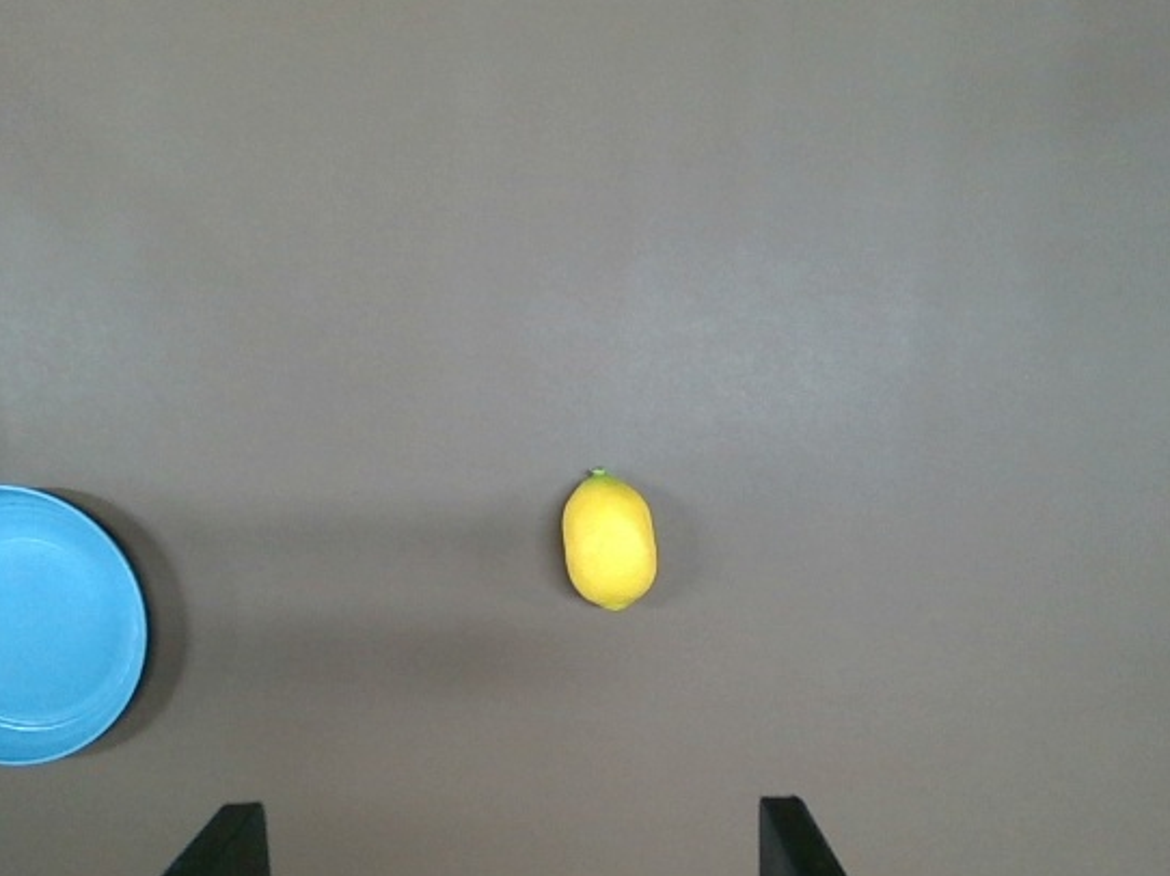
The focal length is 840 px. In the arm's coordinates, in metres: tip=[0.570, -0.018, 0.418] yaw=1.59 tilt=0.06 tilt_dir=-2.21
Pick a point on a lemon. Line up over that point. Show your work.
Lemon: pixel (605, 523)
Going straight down, the gripper lands at: (575, 550)
Gap right in the image ≈ 0.019 m
Gap up in the image ≈ 0.019 m
Image right, in the arm's axes = (cos(yaw), sin(yaw)) = (cos(1.59), sin(1.59)) = (-0.019, 1.000)
Image up, in the arm's axes = (-sin(yaw), cos(yaw)) = (-1.000, -0.019)
Move = gap right × image right + gap up × image up = 0.019 × (-0.019, 1.000) + 0.019 × (-1.000, -0.019) = (-0.019, 0.019) m
Target = tip + move = (0.570, -0.018) + (-0.019, 0.019) = (0.551, 0.001) m
Distance to move = √((-0.019)² + 0.019²) = 0.027 m
Lined up before the move (within 0.02 m)? 0.027 ≥ 0.02, so no
